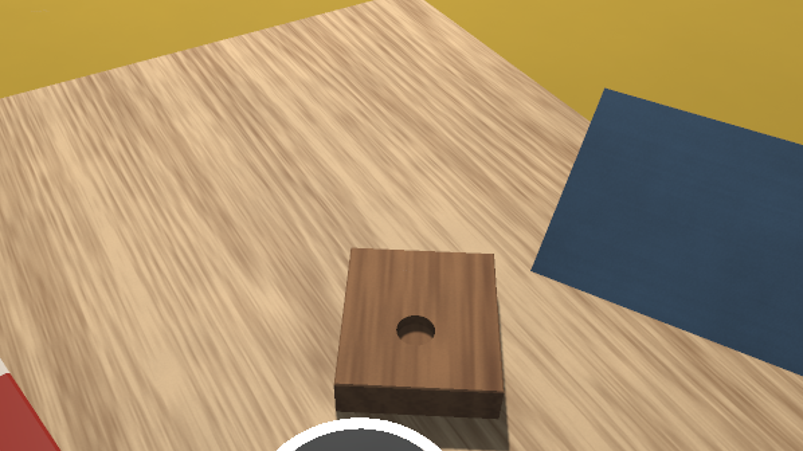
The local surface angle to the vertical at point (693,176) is 49°.
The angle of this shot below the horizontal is 43°.
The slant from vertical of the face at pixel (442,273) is 90°.
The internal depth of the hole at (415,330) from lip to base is 0.005 m.
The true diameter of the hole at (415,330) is 0.013 m.
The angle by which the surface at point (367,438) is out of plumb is 1°.
